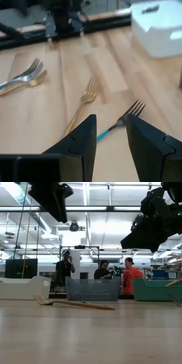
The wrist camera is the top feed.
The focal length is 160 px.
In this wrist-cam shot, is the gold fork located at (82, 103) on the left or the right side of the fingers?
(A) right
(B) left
(B) left
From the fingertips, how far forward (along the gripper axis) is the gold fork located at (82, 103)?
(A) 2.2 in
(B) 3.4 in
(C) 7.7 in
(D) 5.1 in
(C) 7.7 in
